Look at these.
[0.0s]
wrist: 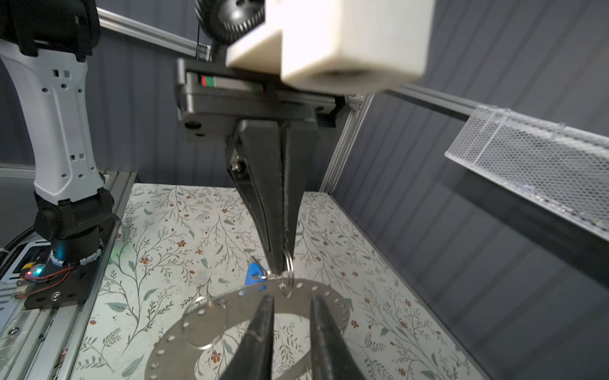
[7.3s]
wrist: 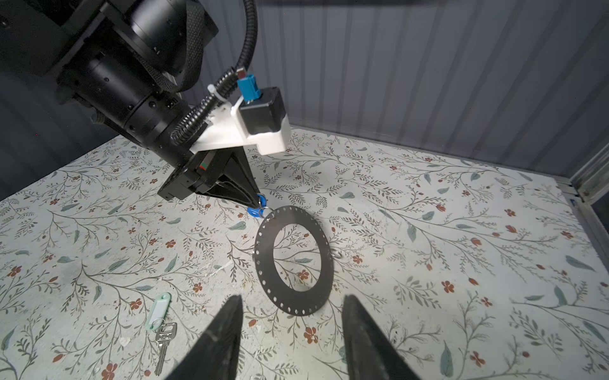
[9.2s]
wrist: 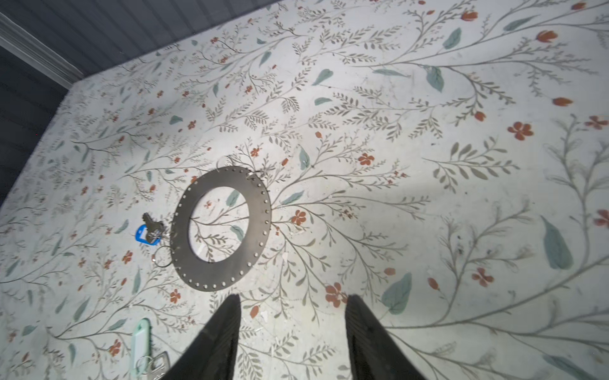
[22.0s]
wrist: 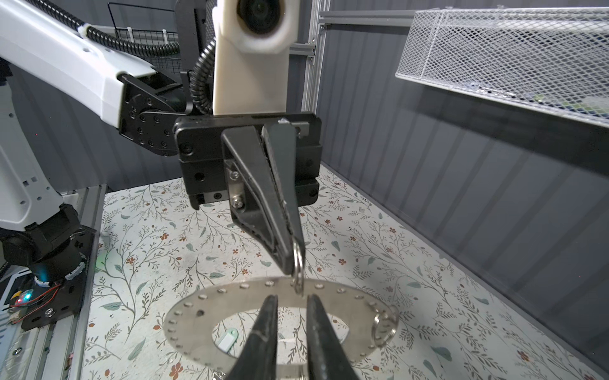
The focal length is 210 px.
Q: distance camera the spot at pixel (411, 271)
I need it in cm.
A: approx. 48.8 cm
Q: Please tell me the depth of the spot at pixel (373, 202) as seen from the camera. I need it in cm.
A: approx. 68.7 cm
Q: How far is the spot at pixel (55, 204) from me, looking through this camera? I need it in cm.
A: approx. 34.9 cm
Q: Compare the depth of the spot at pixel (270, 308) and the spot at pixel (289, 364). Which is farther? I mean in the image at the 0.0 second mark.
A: the spot at pixel (289, 364)
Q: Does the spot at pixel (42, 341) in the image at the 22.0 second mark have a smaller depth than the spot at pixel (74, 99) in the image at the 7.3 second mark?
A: nope
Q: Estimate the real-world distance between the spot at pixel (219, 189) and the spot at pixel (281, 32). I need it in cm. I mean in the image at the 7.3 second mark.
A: approx. 46.9 cm
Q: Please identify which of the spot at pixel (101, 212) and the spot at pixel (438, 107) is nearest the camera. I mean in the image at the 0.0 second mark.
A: the spot at pixel (101, 212)
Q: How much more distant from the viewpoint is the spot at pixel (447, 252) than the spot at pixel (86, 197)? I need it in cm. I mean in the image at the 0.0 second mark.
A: approx. 22.4 cm
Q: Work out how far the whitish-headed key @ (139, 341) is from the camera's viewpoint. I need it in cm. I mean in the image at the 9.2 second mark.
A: approx. 23.0 cm
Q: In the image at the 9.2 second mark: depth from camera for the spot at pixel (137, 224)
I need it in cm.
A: approx. 30.4 cm
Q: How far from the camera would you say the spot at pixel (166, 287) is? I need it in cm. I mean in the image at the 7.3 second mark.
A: approx. 33.0 cm
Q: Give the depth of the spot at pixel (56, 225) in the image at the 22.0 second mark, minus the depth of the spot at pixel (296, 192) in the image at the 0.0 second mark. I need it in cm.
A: 23.4 cm
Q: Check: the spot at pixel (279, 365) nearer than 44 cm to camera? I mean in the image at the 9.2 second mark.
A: yep
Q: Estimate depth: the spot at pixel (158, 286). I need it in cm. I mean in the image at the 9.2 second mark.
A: approx. 25.2 cm
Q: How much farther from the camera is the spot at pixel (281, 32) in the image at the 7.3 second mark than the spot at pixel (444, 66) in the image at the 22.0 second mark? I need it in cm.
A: 16.5 cm
